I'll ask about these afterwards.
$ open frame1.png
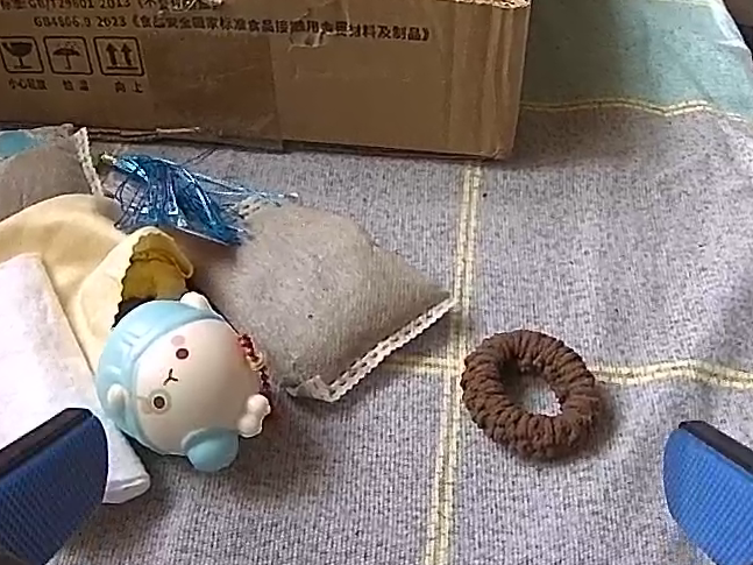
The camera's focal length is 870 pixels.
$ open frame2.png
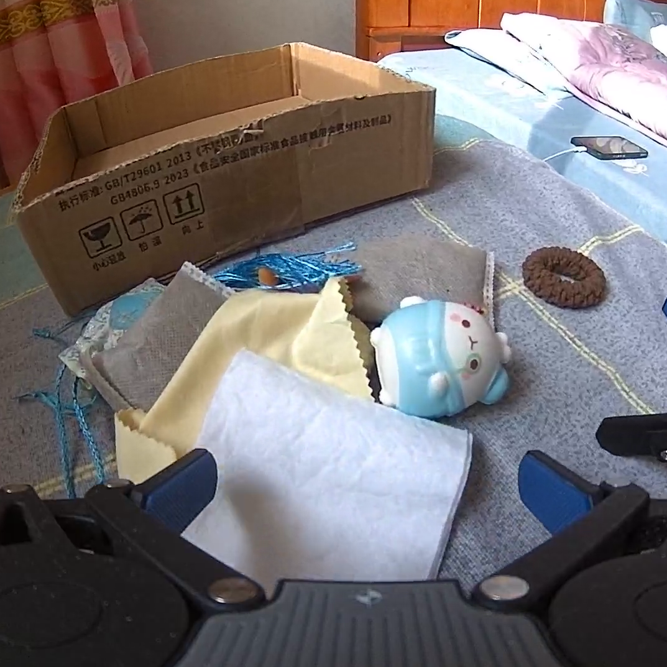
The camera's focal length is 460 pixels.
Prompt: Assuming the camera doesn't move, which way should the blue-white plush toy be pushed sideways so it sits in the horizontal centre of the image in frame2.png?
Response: left

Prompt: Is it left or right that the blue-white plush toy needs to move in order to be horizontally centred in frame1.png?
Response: right

